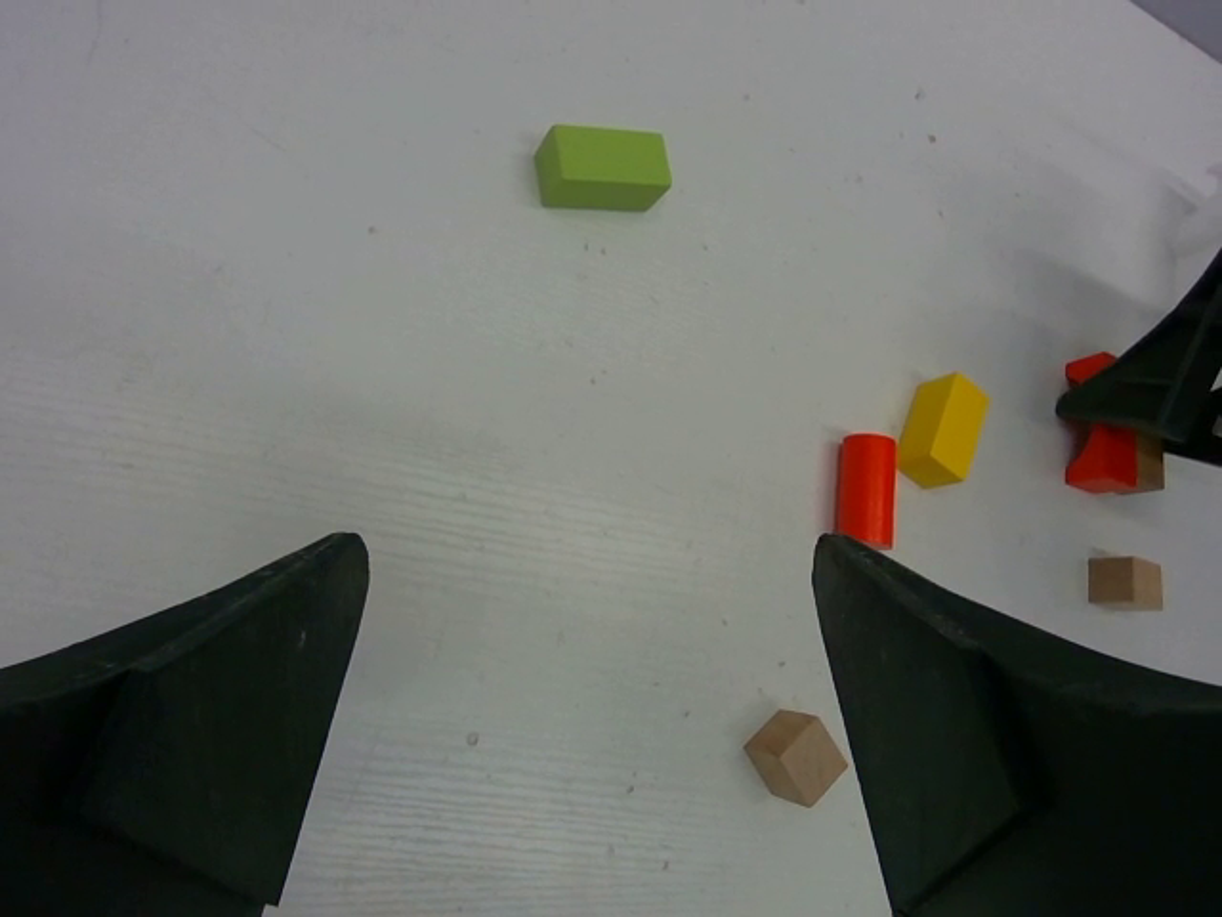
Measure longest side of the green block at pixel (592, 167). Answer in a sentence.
At full length, the green block at pixel (592, 167) measures close to 5.3 cm.

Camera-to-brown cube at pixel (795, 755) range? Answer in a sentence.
The picture puts the brown cube at pixel (795, 755) at a depth of 27.7 cm.

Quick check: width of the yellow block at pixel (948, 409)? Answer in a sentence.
The real width of the yellow block at pixel (948, 409) is roughly 3.2 cm.

